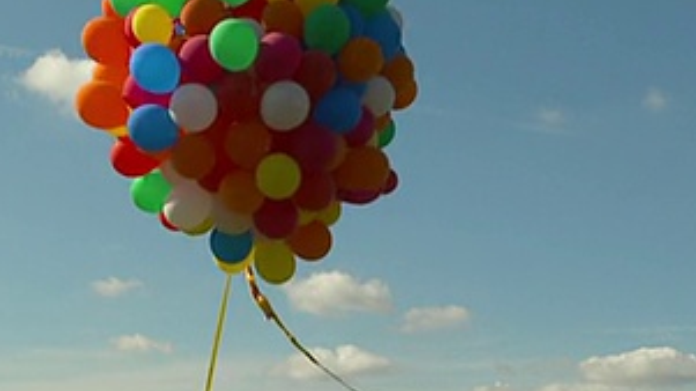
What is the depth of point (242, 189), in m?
8.602
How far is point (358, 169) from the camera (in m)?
9.055
